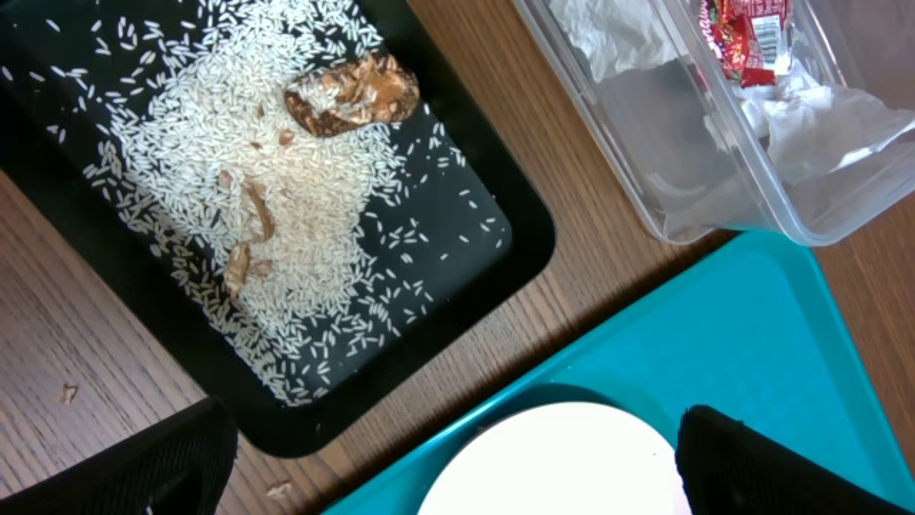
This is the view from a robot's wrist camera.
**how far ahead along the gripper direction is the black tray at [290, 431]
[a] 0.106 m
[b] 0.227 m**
[a] 0.106 m

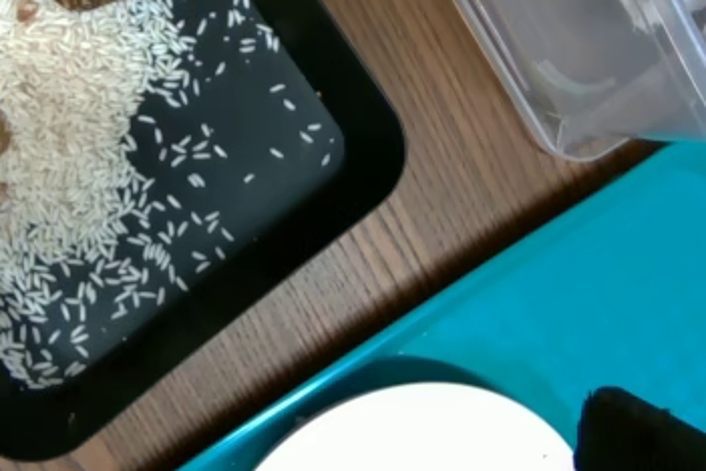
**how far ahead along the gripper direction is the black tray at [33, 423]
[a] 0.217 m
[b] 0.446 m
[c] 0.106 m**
[c] 0.106 m

